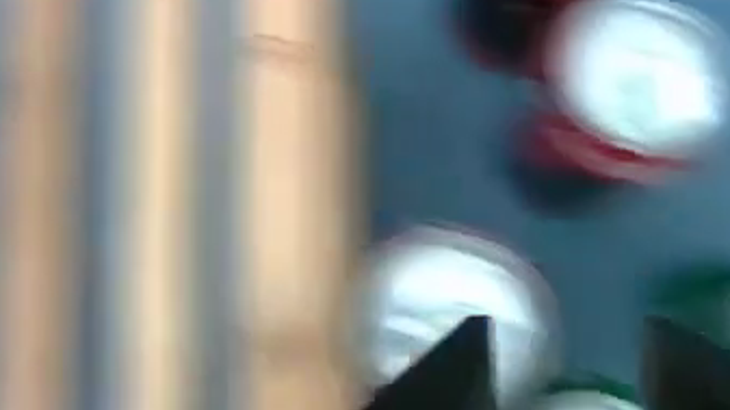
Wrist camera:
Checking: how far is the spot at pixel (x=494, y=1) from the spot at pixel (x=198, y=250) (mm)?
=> Close to 173 mm.
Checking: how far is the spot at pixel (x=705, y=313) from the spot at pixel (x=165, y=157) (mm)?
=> Close to 206 mm.
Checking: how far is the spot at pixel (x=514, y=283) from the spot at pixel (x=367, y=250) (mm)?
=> Close to 133 mm.
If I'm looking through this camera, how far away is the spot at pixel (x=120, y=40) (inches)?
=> Its depth is about 6.9 in.
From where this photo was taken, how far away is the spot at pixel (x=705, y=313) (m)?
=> That's 0.258 m.
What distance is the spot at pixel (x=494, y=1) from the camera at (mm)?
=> About 282 mm.
